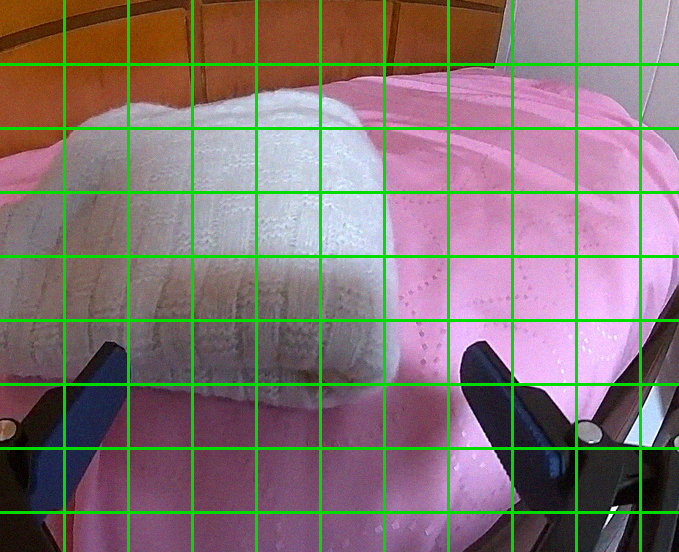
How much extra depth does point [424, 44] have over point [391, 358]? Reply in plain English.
Roughly 56.1 cm.
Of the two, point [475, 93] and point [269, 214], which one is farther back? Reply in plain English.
Point [475, 93] sits farther back.
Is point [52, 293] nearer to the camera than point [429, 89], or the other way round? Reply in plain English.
Point [52, 293] is closest.
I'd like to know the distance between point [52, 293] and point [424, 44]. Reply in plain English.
81.2 cm
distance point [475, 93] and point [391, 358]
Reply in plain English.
I'd say 57.6 cm.
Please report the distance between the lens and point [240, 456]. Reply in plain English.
Depth: 17.4 cm.
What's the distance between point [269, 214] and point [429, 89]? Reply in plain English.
I'd say 54.6 cm.
